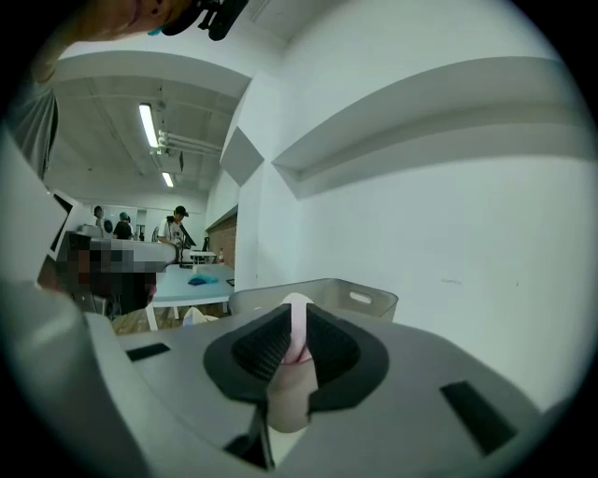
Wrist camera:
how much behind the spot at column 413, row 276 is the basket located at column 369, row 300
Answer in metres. 0.070
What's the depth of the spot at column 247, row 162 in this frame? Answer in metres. 0.647
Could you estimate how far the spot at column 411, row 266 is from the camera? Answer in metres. 0.297
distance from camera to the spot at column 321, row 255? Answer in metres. 0.541
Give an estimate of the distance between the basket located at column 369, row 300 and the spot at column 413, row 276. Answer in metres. 0.137
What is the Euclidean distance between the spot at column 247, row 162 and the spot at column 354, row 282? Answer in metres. 0.721
